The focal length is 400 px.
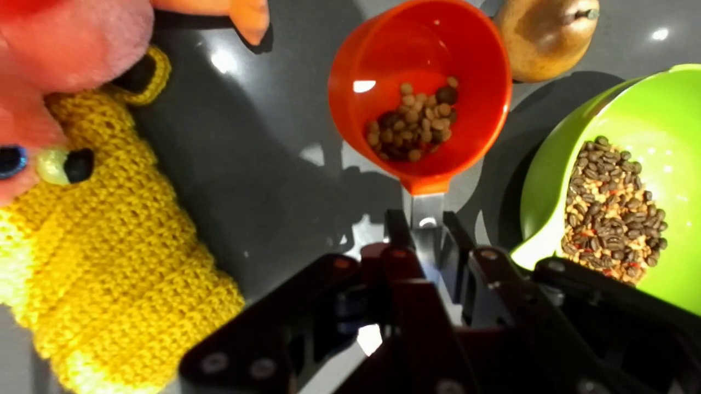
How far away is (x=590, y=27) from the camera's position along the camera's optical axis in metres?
0.226

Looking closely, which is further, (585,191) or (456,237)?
(585,191)

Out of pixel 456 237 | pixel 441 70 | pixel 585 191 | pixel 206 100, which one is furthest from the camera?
pixel 585 191

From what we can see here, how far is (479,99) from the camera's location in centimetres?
16.2

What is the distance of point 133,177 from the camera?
0.242 m

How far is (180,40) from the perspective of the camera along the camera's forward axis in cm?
27.5

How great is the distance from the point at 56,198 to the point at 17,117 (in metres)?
0.064

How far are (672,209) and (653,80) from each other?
12.2cm

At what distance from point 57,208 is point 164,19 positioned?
14.0 centimetres

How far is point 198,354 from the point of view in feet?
0.275

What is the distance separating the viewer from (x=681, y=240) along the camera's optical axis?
32.4cm

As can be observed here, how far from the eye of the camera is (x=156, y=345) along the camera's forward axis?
241mm

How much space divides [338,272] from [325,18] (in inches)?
9.28

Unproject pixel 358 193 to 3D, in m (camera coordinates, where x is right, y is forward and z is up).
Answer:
(0.005, 0.299, 0.003)

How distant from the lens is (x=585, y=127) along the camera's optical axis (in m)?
0.236

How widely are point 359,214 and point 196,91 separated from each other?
143 mm

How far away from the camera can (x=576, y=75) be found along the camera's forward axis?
33.4 cm

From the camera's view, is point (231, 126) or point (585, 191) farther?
point (585, 191)

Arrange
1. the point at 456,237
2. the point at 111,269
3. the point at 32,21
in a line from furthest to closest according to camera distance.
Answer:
the point at 111,269, the point at 32,21, the point at 456,237

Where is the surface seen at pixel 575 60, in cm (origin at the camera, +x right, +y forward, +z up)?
(14.8, 26.6, 9.1)

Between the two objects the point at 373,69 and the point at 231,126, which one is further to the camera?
the point at 231,126

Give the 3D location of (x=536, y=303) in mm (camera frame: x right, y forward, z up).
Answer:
(44, 96, -25)

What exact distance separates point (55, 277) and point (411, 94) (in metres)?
0.234
